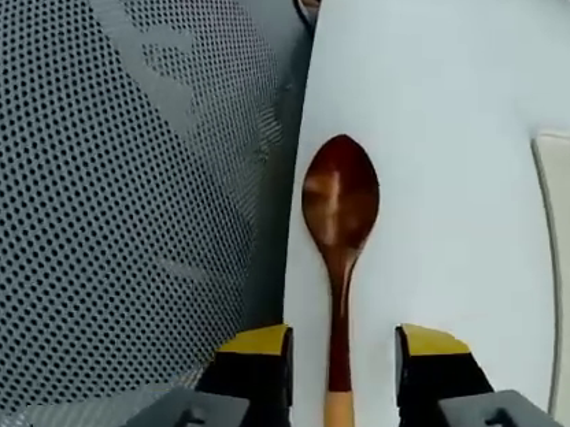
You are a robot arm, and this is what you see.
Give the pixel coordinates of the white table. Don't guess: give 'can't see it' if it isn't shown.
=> 459,112
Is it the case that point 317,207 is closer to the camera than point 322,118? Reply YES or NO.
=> YES
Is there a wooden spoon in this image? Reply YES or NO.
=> YES
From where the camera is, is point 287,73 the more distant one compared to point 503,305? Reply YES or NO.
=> YES
